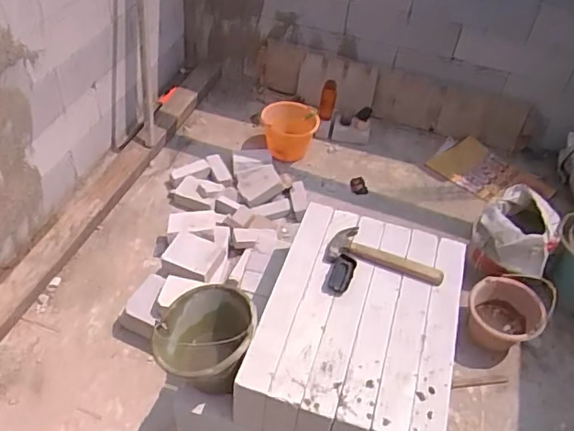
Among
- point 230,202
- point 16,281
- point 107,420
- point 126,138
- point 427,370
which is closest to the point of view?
point 427,370

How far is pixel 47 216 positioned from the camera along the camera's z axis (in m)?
2.350

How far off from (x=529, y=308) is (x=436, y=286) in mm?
876

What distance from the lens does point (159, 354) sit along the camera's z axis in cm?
122.6

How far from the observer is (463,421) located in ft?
6.244

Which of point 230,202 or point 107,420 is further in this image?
point 230,202

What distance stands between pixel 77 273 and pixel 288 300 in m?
1.279

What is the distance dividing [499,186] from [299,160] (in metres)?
0.954

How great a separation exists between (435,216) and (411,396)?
1412mm

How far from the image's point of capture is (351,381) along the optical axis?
1156mm

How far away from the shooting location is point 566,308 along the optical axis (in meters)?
2.173

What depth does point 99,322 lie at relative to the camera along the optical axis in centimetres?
207.6

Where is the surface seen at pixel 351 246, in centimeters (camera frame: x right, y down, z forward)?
(16.4, 7.8, 138.1)

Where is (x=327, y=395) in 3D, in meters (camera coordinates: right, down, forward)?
(0.085, 0.375, 1.138)

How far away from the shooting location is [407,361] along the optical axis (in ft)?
3.947

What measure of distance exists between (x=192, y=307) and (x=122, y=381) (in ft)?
2.489

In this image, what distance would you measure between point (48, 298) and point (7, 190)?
44.6 cm

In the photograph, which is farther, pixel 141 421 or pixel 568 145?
pixel 568 145

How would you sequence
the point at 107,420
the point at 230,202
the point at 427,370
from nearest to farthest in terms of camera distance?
the point at 427,370, the point at 107,420, the point at 230,202

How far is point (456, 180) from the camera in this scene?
8.495 feet

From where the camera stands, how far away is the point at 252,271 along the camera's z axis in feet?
5.170

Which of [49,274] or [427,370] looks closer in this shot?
[427,370]

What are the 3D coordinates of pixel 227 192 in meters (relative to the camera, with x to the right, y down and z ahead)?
(-0.266, -0.105, 2.453)
